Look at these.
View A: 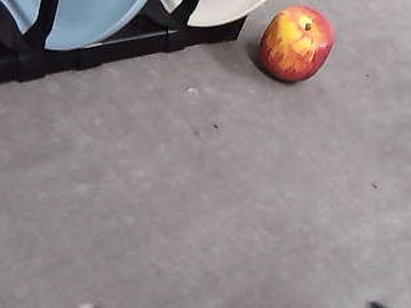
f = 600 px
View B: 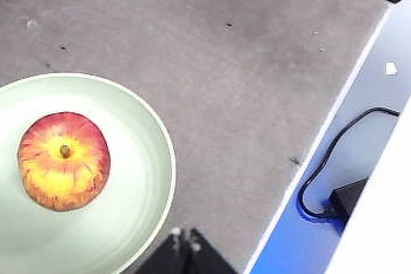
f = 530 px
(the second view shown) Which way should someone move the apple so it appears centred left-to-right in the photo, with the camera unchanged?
right
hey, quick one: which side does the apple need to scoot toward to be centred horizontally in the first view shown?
left
